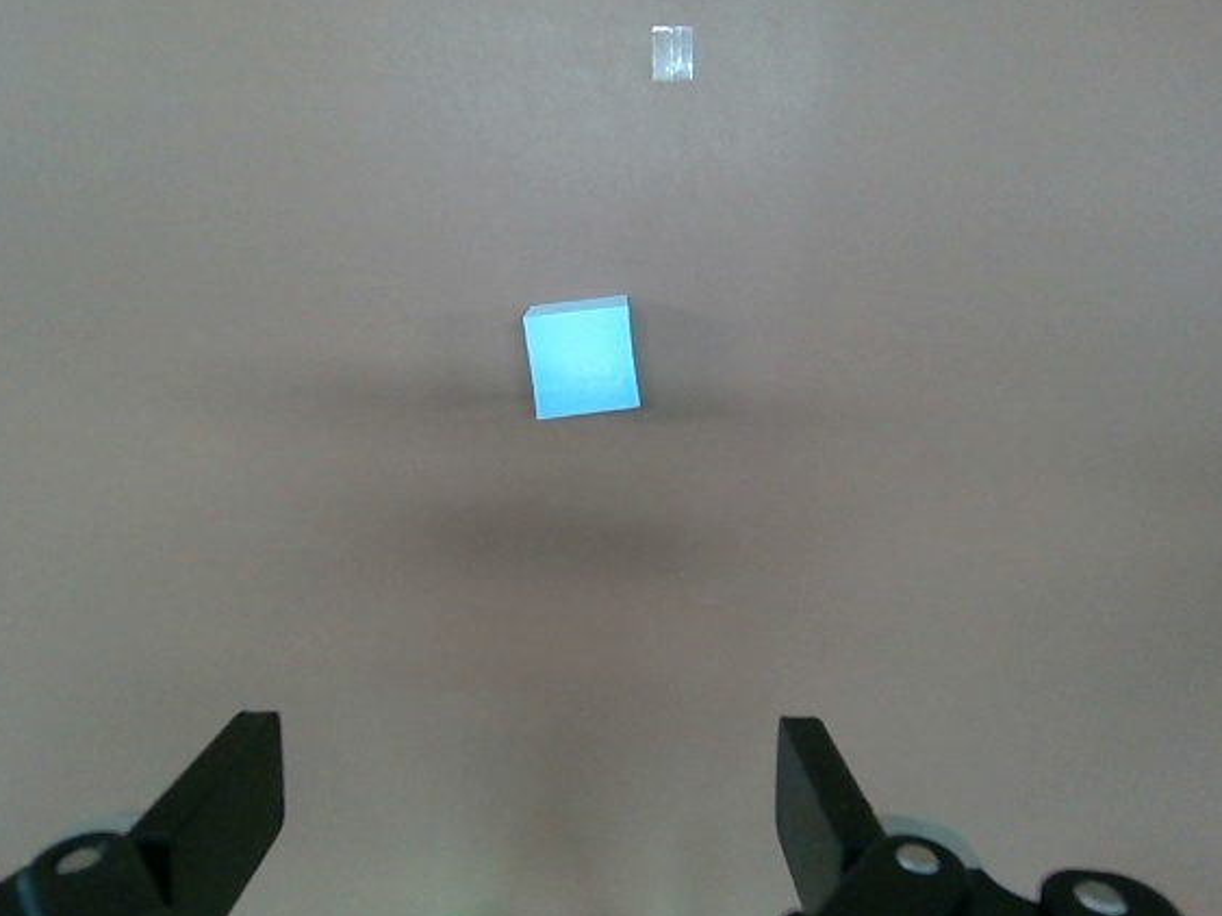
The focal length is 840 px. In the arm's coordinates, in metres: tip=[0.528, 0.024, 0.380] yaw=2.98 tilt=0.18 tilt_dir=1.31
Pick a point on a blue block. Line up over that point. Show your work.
Blue block: at (576, 339)
Where the gripper would land: (577, 374)
Error right in the picture ~ -0.001 m
Error up in the picture ~ 0.019 m
Picture right, in the arm's axes = (cos(yaw), sin(yaw)) = (cos(2.98), sin(2.98)) = (-0.987, 0.161)
Picture up, in the arm's axes = (-sin(yaw), cos(yaw)) = (-0.161, -0.987)
Move = error right * picture right + error up * picture up = -0.001 * (-0.987, 0.161) + 0.019 * (-0.161, -0.987) = (-0.002, -0.019) m
Goal = tip + move = (0.528, 0.024) + (-0.002, -0.019) = (0.526, 0.005) m
Length of the move = sqrt((-0.002)**2 + (-0.019)**2) = 0.019 m
Lined up before moving (within 0.02 m)? 0.019 < 0.02, so yes
